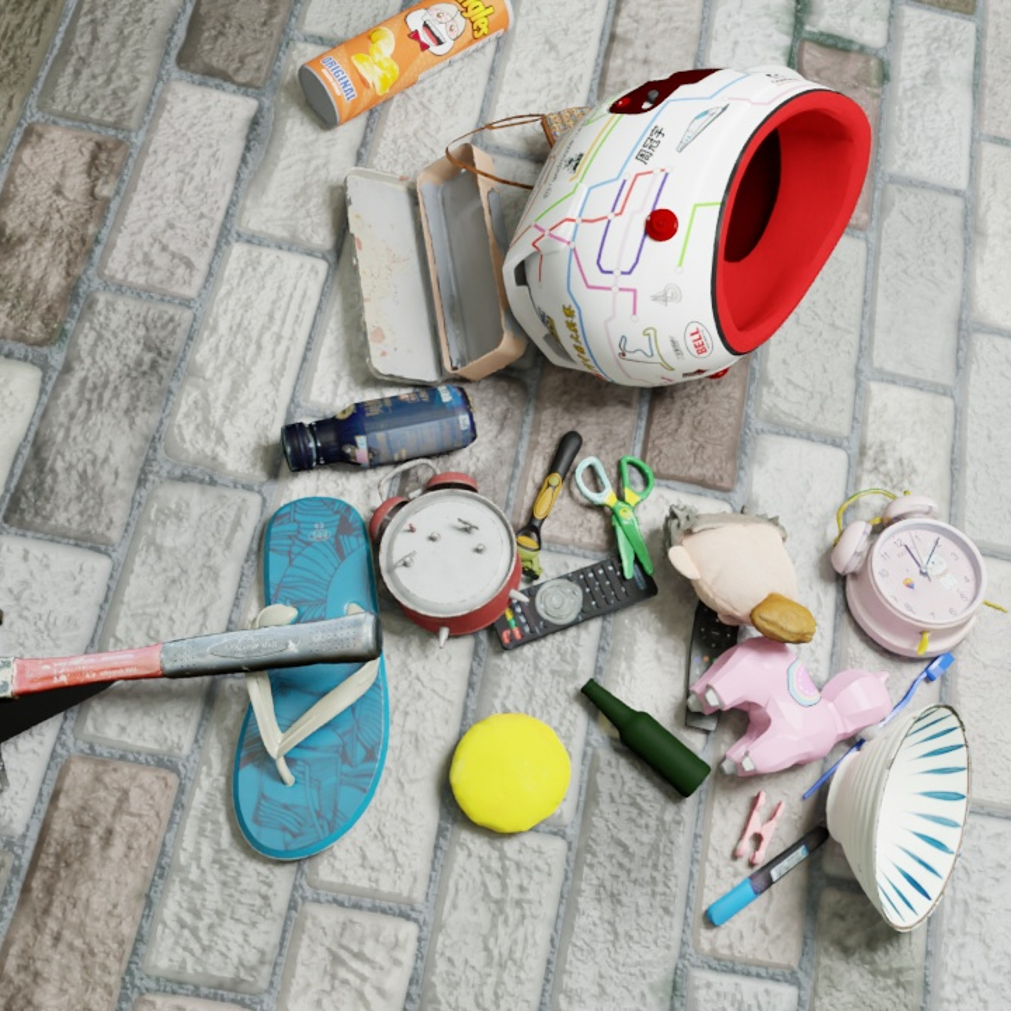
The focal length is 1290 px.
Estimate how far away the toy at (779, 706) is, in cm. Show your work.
Edge pixels: (692, 697), (891, 697)
Real span ≈ 16.2 cm
Span in the image = 891 − 692 = 199 px
Distance from the camera = focal length × real span / span in the image = 1290 × 16.2 / 199 = 105.0 cm
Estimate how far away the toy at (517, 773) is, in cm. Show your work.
Edge pixels: (449, 771), (571, 771)
Real span ≈ 9.6 cm
Span in the image = 571 − 449 = 122 px
Distance from the camera = focal length × real span / span in the image = 1290 × 9.6 / 122 = 101.5 cm
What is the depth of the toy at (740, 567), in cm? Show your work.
Edge pixels: (672, 507), (811, 640)
Real span ≈ 15.8 cm
Span in the image = √((811 − 672)² + (640 − 507)²) = 192 px
Distance from the camera = focal length × real span / span in the image = 1290 × 15.8 / 192 = 106.2 cm
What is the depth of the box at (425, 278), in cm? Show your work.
Edge pixels: (435, 161), (478, 381)
Real span ≈ 19.9 cm
Span in the image = √((478 − 435)² + (381 − 161)²) = 224 px
Distance from the camera = focal length × real span / span in the image = 1290 × 19.9 / 224 = 114.6 cm
